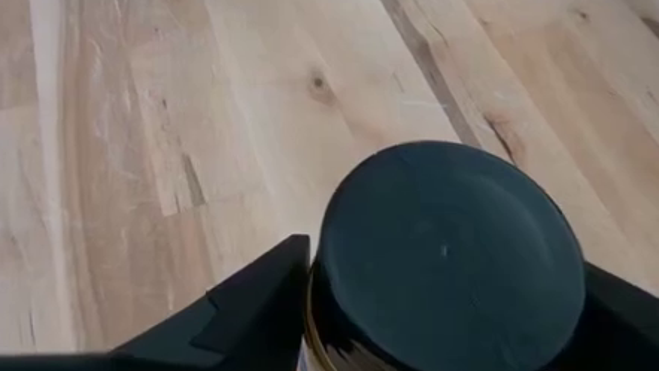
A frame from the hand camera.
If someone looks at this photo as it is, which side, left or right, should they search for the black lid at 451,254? Right.
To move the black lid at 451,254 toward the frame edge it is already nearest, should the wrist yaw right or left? Left.
